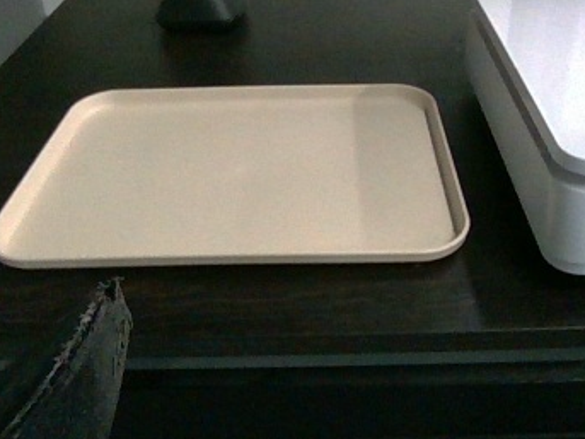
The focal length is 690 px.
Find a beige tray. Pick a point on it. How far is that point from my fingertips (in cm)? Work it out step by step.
Where the fingertips would meet: at (397, 293), depth ≈ 10.0 cm
Beige tray: at (244, 175), depth ≈ 49.4 cm
Ahead = object depth − fingertip depth = 49.4 − 10.0 = 39.4 cm
Right of the fingertips ≈ -7.5 cm
Down from the fingertips ≈ 0.4 cm
Total distance = √(ahead² + right² + down²) = √(39.4² + (-7.5)² + 0.4²) = 40.1 cm
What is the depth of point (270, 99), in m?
0.588
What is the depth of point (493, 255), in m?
0.418
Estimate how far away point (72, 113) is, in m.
0.558
